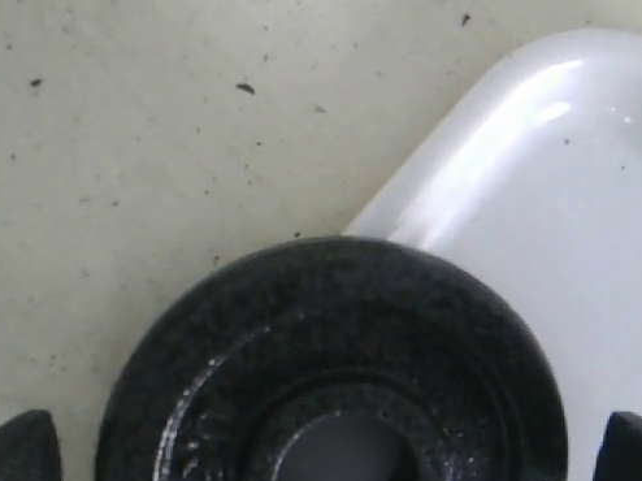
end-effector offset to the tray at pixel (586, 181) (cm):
right by 5.5, then up by 4.4, then forward by 3.7
